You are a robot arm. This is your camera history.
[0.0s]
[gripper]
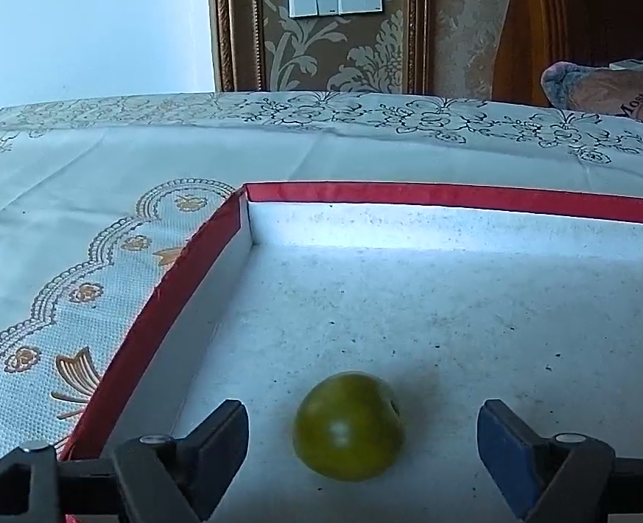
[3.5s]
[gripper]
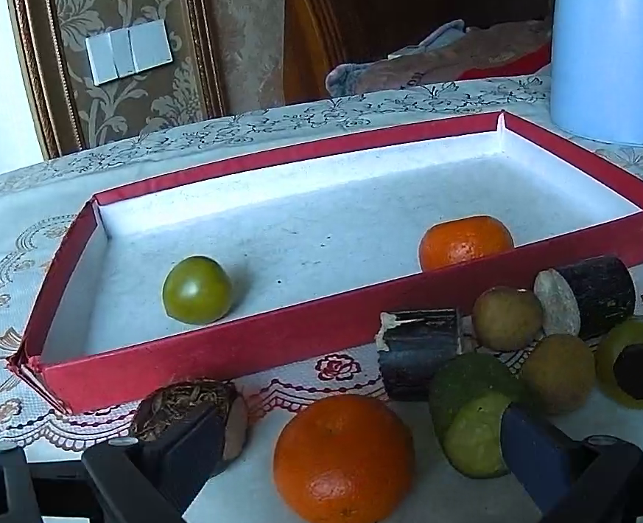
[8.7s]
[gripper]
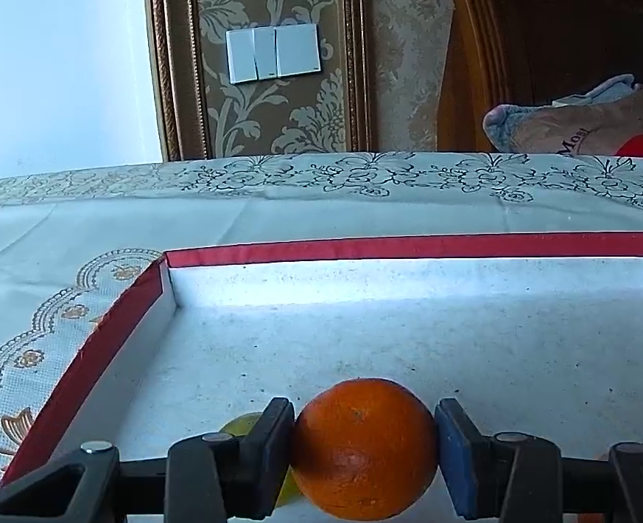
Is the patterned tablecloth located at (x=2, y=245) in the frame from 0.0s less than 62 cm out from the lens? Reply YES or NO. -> YES
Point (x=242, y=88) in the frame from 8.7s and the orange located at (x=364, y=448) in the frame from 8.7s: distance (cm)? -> It comes to 85.0 cm.
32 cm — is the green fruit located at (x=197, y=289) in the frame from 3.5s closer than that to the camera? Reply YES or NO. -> YES
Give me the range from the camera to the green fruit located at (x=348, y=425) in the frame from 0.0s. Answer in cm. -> The green fruit located at (x=348, y=425) in the frame from 0.0s sits about 15.0 cm away.
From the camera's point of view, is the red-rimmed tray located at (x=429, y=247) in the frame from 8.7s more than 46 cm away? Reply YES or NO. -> NO
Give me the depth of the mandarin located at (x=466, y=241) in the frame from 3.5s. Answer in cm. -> 24.0 cm.
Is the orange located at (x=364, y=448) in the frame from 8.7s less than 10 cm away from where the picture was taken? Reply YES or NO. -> NO
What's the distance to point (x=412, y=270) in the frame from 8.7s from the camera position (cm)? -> The depth is 29.0 cm.
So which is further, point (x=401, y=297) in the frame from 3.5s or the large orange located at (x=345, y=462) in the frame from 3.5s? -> Point (x=401, y=297) in the frame from 3.5s lies farther out.
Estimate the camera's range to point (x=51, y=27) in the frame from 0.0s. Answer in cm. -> About 71.2 cm.
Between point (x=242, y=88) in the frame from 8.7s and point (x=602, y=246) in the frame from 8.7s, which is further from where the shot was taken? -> Point (x=242, y=88) in the frame from 8.7s, I'd say.
